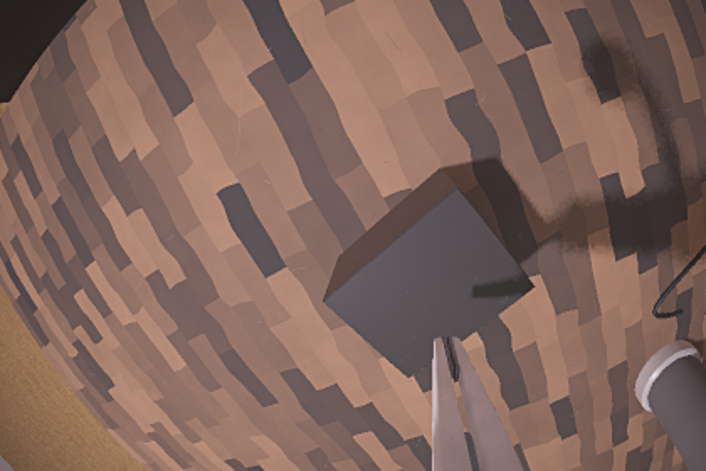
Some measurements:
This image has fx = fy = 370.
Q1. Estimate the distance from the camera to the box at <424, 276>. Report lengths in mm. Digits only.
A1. 203

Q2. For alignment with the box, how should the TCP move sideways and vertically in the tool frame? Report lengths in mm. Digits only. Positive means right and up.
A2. -6, 14

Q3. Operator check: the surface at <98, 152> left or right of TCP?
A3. left

